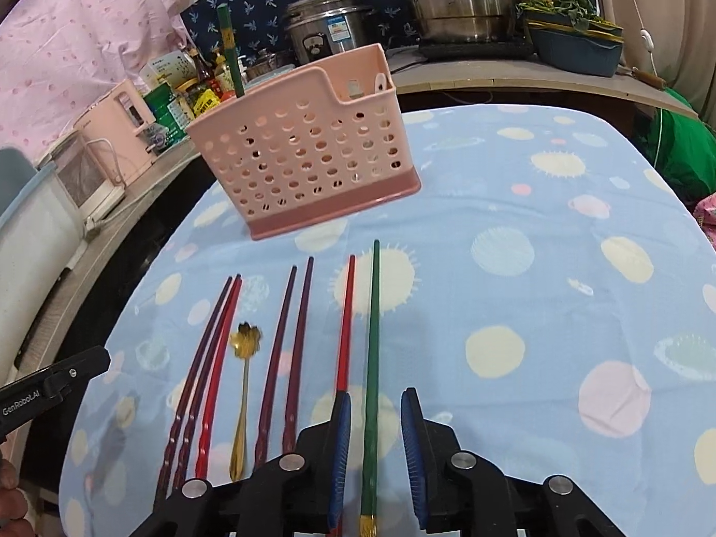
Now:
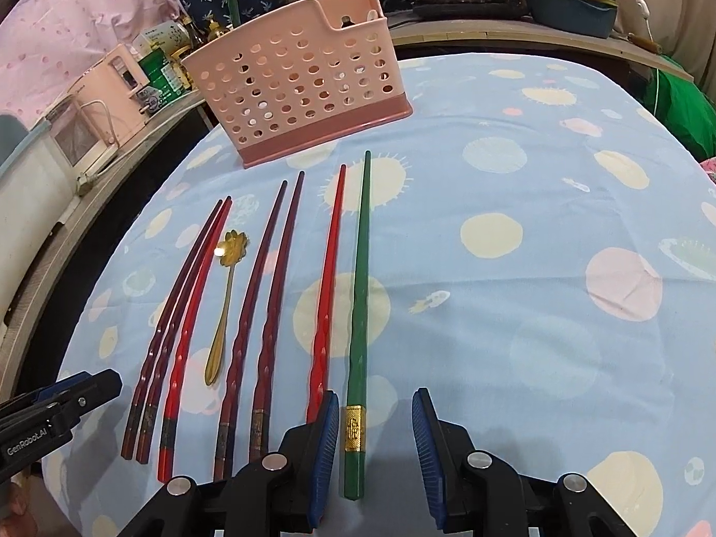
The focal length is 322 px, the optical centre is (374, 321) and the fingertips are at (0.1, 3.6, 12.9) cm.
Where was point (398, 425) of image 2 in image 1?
[404, 530]
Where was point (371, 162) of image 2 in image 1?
[380, 254]
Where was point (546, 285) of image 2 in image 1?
[542, 407]
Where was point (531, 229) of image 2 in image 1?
[534, 344]
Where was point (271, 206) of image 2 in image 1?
[282, 297]
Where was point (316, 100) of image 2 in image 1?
[324, 176]
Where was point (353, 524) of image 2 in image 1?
out of view
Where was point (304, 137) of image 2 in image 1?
[313, 213]
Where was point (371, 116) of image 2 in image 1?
[380, 193]
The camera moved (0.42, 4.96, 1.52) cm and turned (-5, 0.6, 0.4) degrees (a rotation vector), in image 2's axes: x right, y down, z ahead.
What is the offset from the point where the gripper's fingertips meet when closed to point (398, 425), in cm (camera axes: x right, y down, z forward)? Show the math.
Same point in image 1: (404, 530)
Lens distortion: too large to triangulate
Depth ≈ 12.9 cm
Right of the camera = (x - centre x) * depth / focal length = (398 - 374) * 12.9 / 322 = 1.0 cm
Down from the camera = (y - centre y) * depth / focal length = (425 - 321) * 12.9 / 322 = 4.2 cm
From the fingertips = (right, down, depth) - fingertips = (1.0, 4.2, 12.9) - (0.1, 3.6, 12.9) = (0.9, 0.6, 0.0) cm
Is that point where the fingertips would close? yes
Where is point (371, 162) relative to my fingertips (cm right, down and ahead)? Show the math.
Same point in image 1: (380, 254)
Lens distortion: too large to triangulate
Depth ≈ 22.9 cm
Right of the camera ≈ -0.2 cm
Down from the camera ≈ -12.4 cm
From the fingertips = (right, down, depth) - fingertips = (-0.2, -12.4, 22.9) - (0.1, 3.6, 12.9) = (-0.3, -16.0, 10.0) cm
Is that point where the fingertips would close? no
